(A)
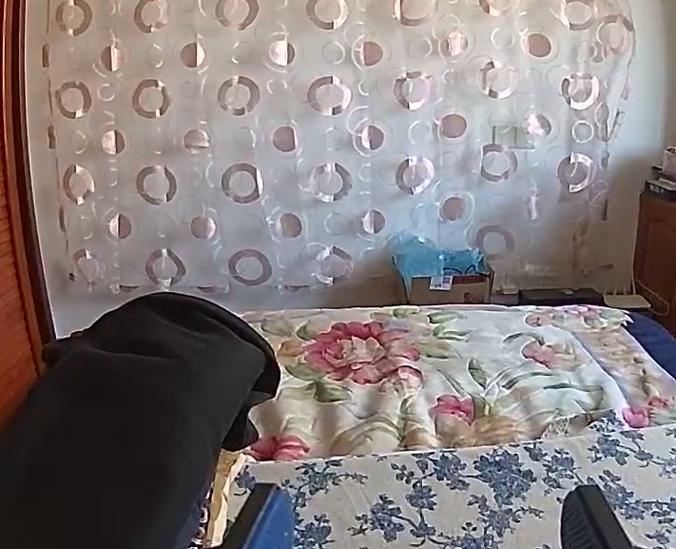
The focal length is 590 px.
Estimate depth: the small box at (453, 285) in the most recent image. 2.0 m
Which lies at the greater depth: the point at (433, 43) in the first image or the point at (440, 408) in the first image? the point at (433, 43) in the first image
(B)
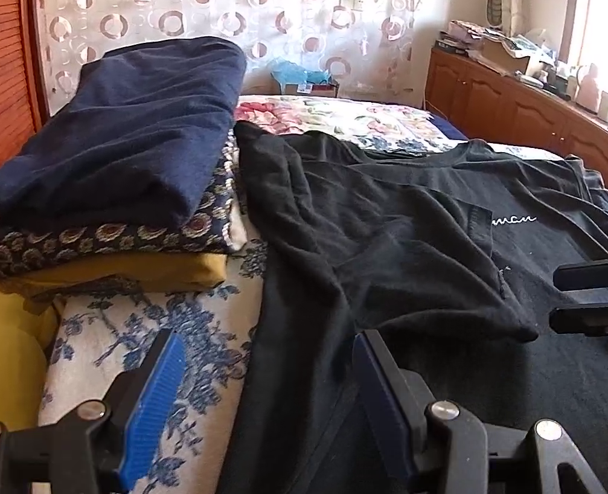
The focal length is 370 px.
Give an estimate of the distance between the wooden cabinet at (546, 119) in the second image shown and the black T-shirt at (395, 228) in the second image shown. 1.6 m
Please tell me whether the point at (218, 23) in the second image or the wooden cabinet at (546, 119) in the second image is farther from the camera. the point at (218, 23) in the second image
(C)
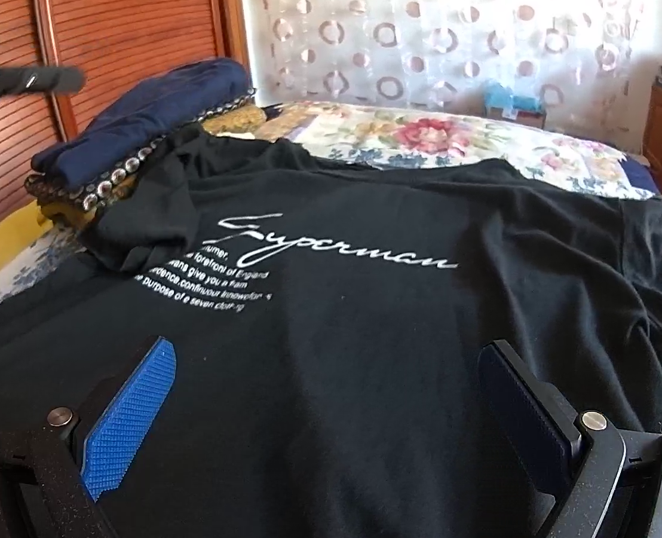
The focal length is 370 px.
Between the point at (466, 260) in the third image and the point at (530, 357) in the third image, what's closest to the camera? the point at (530, 357) in the third image
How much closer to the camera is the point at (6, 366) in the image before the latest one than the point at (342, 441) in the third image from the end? 0.7 m
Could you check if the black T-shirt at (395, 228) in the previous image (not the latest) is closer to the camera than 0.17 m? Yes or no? no
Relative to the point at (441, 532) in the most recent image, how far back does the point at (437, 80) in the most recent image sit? 1.7 m
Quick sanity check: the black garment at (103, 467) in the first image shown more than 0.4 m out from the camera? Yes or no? no
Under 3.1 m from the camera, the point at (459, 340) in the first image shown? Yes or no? yes
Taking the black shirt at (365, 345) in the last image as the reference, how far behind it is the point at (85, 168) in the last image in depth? 0.1 m
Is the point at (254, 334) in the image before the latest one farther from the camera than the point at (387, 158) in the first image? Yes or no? no
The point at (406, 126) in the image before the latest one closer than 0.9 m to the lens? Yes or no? no
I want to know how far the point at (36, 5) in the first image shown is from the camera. 1.8 m
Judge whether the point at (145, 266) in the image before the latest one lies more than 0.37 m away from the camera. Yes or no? no
